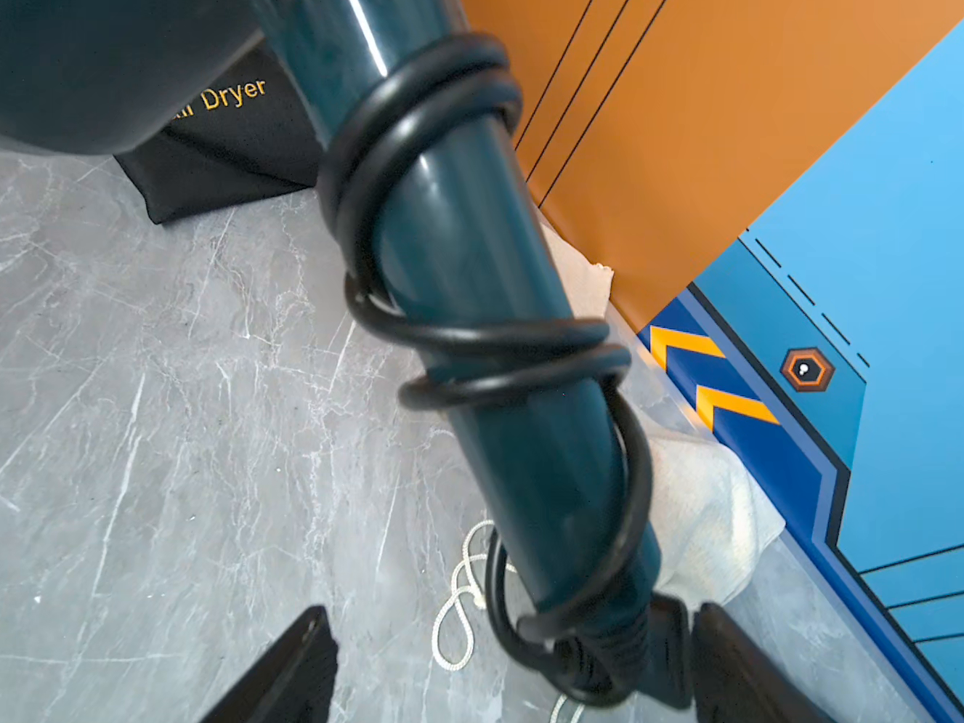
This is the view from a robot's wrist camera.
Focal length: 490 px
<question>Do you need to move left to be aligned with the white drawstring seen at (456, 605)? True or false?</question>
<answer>true</answer>
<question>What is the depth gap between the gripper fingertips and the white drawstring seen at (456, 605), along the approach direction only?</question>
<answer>Approximately 16.0 cm.</answer>
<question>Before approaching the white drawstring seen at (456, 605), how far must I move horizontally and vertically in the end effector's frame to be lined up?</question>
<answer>3.9 cm to the left and 20.0 cm down.</answer>
